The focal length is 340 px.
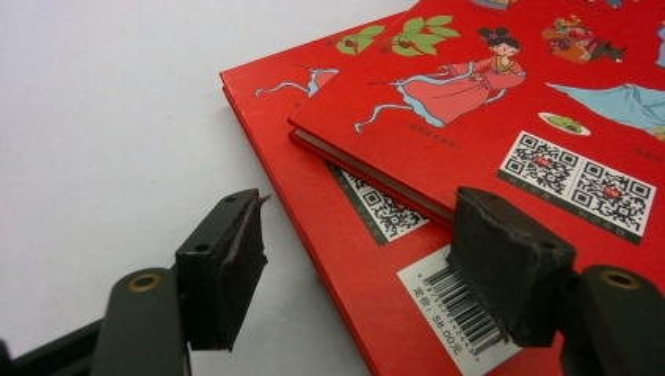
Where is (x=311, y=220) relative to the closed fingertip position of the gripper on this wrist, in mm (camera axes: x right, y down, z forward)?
(-17, 3, 3)

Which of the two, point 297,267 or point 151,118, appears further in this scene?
point 151,118

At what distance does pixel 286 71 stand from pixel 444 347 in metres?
0.132

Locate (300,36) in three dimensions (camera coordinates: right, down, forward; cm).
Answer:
(-2.0, -9.5, 21.3)

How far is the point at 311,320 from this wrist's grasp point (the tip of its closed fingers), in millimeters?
46

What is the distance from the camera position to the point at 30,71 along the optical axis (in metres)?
0.195

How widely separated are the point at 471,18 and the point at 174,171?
15.9cm

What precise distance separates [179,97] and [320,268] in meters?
0.132

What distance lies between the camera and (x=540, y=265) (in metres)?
0.064

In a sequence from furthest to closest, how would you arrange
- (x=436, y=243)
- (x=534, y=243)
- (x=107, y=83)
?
(x=107, y=83) → (x=436, y=243) → (x=534, y=243)

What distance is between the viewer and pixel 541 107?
0.124 m

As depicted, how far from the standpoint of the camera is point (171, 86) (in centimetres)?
18.9

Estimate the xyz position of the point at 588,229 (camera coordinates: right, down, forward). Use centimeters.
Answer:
(7.2, 1.2, 9.5)

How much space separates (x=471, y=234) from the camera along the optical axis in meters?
0.085

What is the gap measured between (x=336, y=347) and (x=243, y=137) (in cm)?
10.6

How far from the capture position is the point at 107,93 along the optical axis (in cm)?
18.6

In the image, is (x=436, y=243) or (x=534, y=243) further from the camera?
(x=436, y=243)

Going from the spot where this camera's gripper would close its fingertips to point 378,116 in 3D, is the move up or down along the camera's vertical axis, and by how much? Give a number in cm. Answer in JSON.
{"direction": "up", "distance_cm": 3.2}

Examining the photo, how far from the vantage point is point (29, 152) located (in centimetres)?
16.4

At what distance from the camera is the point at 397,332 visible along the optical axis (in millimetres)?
96

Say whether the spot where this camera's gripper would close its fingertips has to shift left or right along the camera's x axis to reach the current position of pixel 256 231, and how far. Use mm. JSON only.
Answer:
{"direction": "left", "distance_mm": 29}

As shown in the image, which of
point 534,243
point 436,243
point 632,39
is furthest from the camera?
point 632,39

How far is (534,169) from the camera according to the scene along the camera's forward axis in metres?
0.104

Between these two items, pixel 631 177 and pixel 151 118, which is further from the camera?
pixel 151 118

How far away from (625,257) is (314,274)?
0.317 feet

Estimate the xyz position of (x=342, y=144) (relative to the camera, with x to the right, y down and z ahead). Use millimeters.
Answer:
(3, -14, 109)

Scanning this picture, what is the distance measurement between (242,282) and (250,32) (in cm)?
18.8
